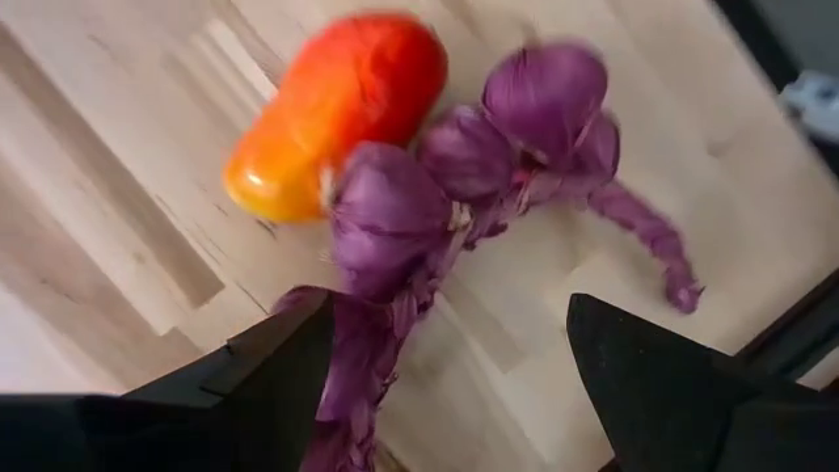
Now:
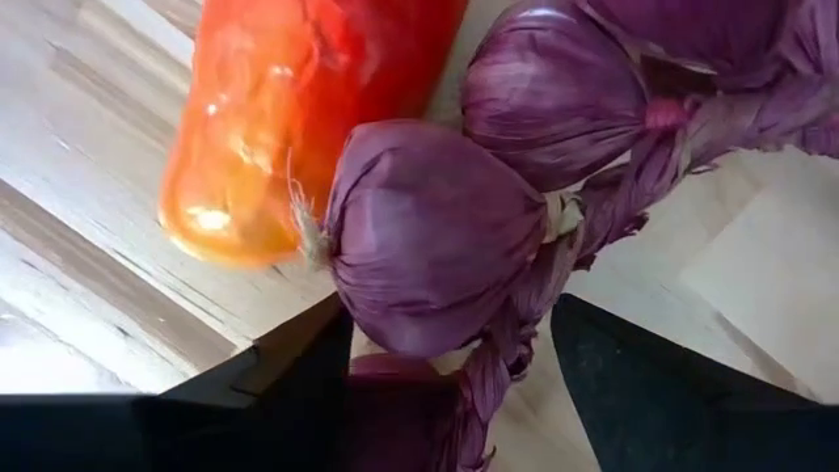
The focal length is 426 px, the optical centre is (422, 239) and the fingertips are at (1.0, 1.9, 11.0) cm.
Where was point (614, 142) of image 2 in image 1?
[492, 185]
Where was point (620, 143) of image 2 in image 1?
[495, 186]
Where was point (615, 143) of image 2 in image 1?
[492, 185]
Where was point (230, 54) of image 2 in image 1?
[305, 87]
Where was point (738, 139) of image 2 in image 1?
[551, 193]
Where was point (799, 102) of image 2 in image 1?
[582, 182]
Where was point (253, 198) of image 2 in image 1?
[295, 171]
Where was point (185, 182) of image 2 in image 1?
[251, 155]
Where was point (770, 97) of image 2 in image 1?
[568, 176]
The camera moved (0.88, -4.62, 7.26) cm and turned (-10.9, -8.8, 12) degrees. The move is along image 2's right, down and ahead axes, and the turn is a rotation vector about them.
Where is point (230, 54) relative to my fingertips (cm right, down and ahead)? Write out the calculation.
In image 1: (305, 87)
Lens distortion: small
With the camera's turn undone = (305, 87) rotated by (10.9, 8.8, -12) degrees = (327, 19)
Parallax in x = 327 − 230 = 97 px
Pixels from centre = 327 − 422 = -95 px
Depth = (focal length × move right − pixels from centre × move ahead) / parallax = (426 × 0.88 − (-95) × 7.26) / 97 = (374.88 − (-689.7)) / 97 = 1064.58 / 97 = 11.0 cm
Right of the camera = (x − centre x) × depth / focal length = (230 − 422) × 11.0 / 426 = -5.0 cm
Down from the camera = (y − centre y) × depth / focal length = (54 − 239) × 11.0 / 426 = -4.8 cm
From the fingertips = (right, down, depth) − fingertips = (-5.0, -4.8, 11.0) − (1.0, 1.9, 11.0) = (-6.0, -6.7, 0.0) cm
Between the fingers? no
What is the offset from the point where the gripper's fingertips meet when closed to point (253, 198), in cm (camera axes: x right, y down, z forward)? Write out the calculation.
In image 1: (295, 171)
Lens distortion: small
With the camera's turn undone = (295, 171) rotated by (10.9, 8.8, -12) degrees = (340, 111)
Parallax in x = 340 − 253 = 87 px
Pixels from centre = 340 − 422 = -82 px
Depth = (focal length × move right − pixels from centre × move ahead) / parallax = (426 × 0.88 − (-82) × 7.26) / 87 = (374.88 − (-595.32)) / 87 = 970.2 / 87 = 11.2 cm
Right of the camera = (x − centre x) × depth / focal length = (253 − 422) × 11.2 / 426 = -4.4 cm
Down from the camera = (y − centre y) × depth / focal length = (198 − 239) × 11.2 / 426 = -1.1 cm
From the fingertips = (right, down, depth) − fingertips = (-4.4, -1.1, 11.2) − (1.0, 1.9, 11.0) = (-5.4, -3.0, 0.2) cm
Between the fingers? no
